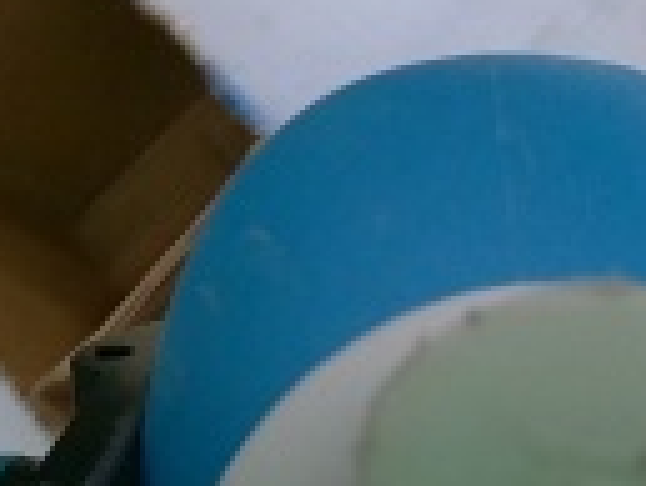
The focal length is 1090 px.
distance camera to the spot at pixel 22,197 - 42.6 cm
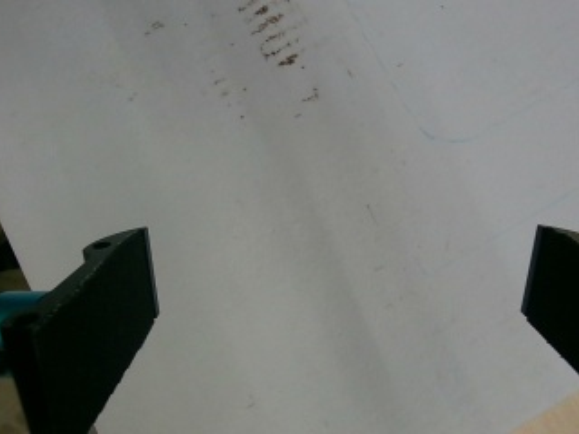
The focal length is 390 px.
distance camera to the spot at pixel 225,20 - 30.1 cm
